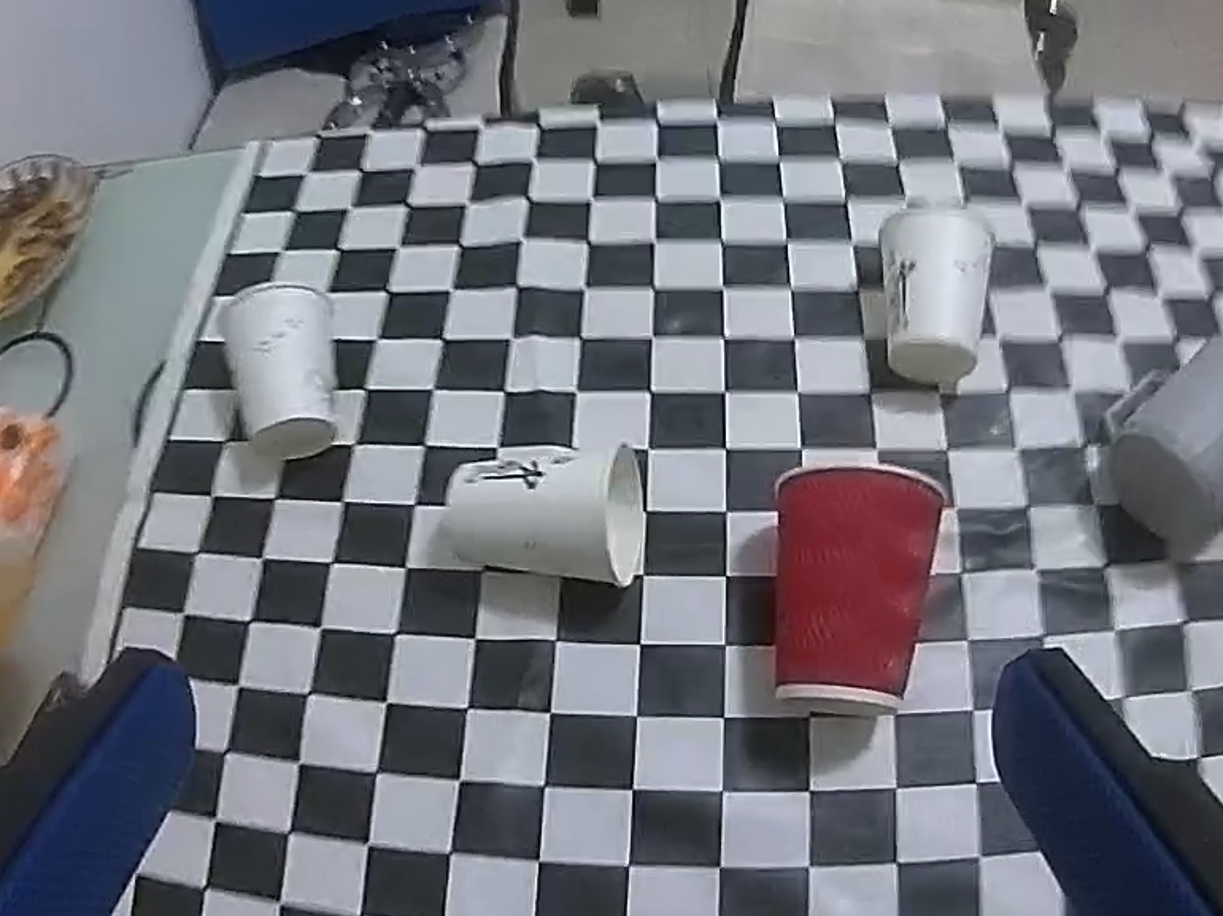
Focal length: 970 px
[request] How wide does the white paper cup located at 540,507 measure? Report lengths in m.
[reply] It's about 0.069 meters across.
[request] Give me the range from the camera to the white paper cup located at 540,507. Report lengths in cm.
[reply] 50.5 centimeters.
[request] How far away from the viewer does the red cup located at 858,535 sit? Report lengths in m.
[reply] That's 0.472 meters.
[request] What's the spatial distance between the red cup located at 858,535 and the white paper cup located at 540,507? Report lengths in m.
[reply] About 0.165 meters, straight-line.
